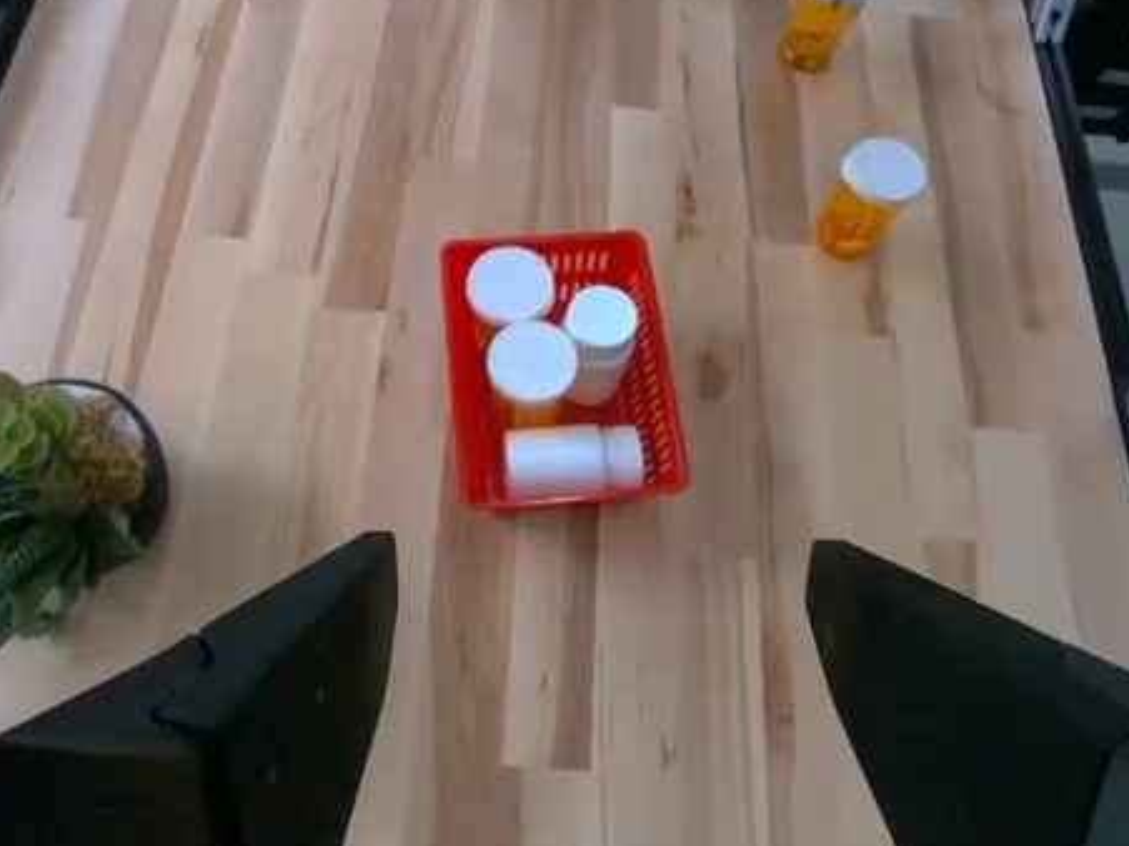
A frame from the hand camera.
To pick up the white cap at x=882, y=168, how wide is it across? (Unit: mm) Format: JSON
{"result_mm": 48}
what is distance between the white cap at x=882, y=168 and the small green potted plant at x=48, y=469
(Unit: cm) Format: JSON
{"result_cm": 45.9}
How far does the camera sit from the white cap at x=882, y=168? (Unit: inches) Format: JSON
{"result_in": 18.5}
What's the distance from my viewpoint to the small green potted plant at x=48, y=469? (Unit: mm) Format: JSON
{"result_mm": 340}
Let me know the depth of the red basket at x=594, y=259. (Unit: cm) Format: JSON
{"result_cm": 45.6}
